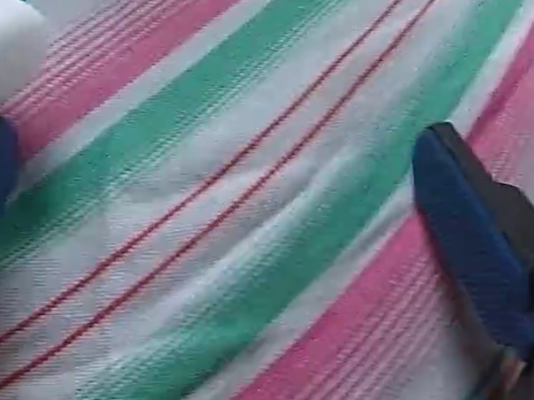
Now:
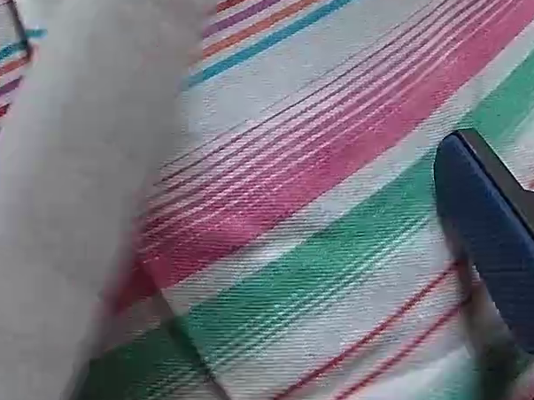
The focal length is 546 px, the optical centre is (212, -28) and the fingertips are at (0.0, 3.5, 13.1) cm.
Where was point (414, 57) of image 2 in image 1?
[85, 50]
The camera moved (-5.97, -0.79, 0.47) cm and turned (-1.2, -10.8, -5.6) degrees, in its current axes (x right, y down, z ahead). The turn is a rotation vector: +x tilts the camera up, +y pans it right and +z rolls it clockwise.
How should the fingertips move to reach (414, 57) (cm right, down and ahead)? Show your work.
Match in image 1: (85, 50)
Lens distortion: large, but it has little effect on this depth
Corrected for the turn = (85, 50) rotated by (1.2, 10.8, 5.6) degrees = (184, 29)
Parallax in x = 184 − 414 = -230 px
Pixels from centre = 184 − 212 = -28 px
Depth = (focal length × move right − pixels from centre × move ahead) ÷ parallax = (546 × (-5.97) − (-28) × 0.47) ÷ (-230) = (-3259.62 − (-13.16)) ÷ (-230) = -3246.46 ÷ (-230) = 14.1 cm
Right of the camera ≈ 5.5 cm
Down from the camera ≈ 2.3 cm
Offset = (right, down, depth) − fingertips = (5.5, 2.3, 14.1) − (0.0, 3.5, 13.1) = (5.5, -1.2, 1.0) cm
Between the fingers? no
